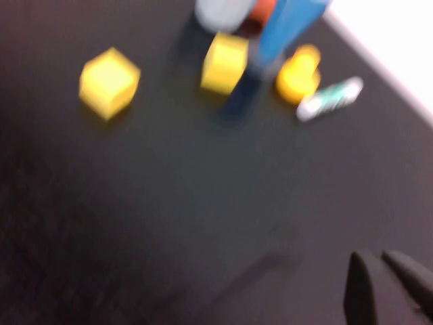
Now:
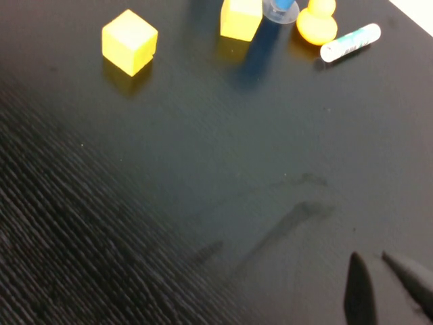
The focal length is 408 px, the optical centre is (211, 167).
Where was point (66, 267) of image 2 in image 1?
[25, 302]
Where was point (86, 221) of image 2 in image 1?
[51, 254]
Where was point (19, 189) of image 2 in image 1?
out of view
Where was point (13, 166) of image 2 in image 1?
out of view
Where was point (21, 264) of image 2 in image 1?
out of view
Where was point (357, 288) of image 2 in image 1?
on the gripper
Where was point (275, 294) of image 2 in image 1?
out of view
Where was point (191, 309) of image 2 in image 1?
out of view
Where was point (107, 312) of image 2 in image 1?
out of view
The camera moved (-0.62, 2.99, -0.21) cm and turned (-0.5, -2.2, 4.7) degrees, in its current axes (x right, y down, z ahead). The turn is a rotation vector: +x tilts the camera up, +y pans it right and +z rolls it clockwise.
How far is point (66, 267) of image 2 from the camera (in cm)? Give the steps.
Same point in image 1: (25, 302)
Lens distortion: small
With the camera's turn undone = (25, 302) rotated by (0.5, 2.2, -4.7) degrees = (55, 310)
Shift in y = 310 - 267 = 43 px
Pixels from centre = 310 - 167 = 143 px
Depth = (focal length * move down - pixels from centre * move ahead) / shift = (408 * 2.99 - 143 * (-0.21)) / 43 = (1219.92 - (-30.03)) / 43 = 1249.95 / 43 = 29.1 cm
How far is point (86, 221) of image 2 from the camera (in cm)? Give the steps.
Same point in image 1: (51, 254)
Lens distortion: small
With the camera's turn undone = (51, 254) rotated by (0.5, 2.2, -4.7) degrees = (76, 261)
Shift in y = 261 - 221 = 40 px
Pixels from centre = 261 - 167 = 94 px
Depth = (focal length * move down - pixels from centre * move ahead) / shift = (408 * 2.99 - 94 * (-0.21)) / 40 = (1219.92 - (-19.74)) / 40 = 1239.66 / 40 = 31.0 cm
